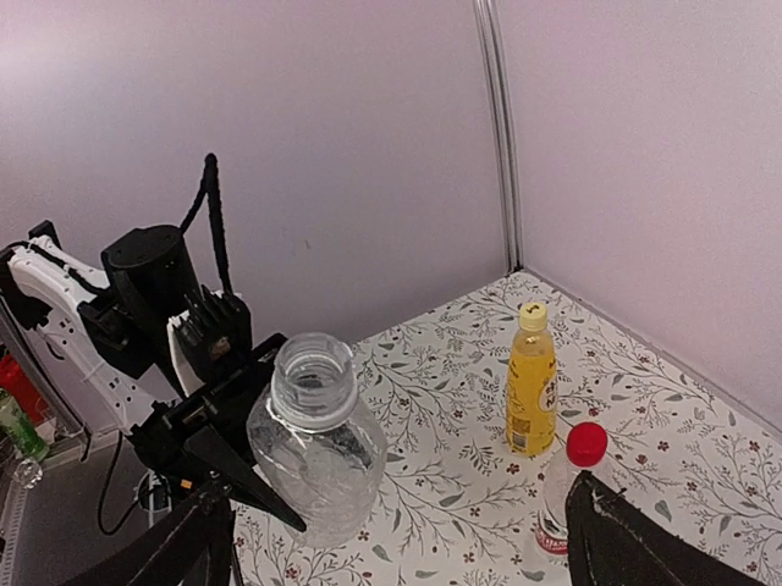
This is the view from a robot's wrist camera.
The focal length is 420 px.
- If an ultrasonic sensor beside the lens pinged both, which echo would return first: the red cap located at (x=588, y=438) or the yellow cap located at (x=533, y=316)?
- the red cap
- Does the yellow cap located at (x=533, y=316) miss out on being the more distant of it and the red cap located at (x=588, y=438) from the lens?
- no
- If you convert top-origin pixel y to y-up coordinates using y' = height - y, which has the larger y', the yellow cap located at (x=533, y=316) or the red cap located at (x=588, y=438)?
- the yellow cap
